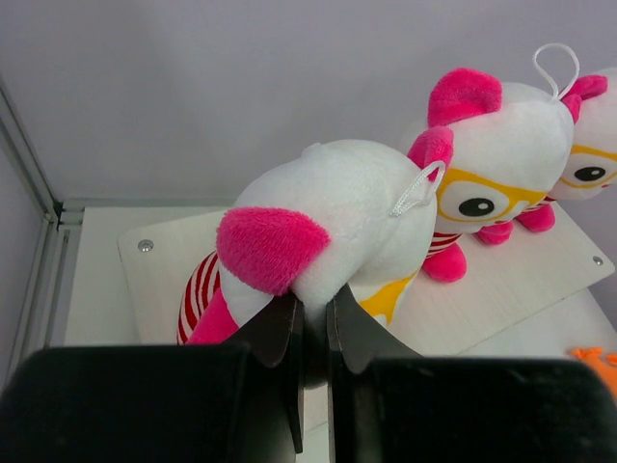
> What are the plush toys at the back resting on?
They are resting on a flat, pale board with screws in it.
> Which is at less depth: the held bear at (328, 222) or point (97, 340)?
The held bear at (328, 222).
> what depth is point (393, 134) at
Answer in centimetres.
73.2 cm.
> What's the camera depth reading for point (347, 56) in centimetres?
57.9 cm.
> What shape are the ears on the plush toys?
Rounded
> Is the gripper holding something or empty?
Holding a plush toy
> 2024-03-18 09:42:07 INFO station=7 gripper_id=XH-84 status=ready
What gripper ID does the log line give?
The gripper ID in the log line is XH-84.
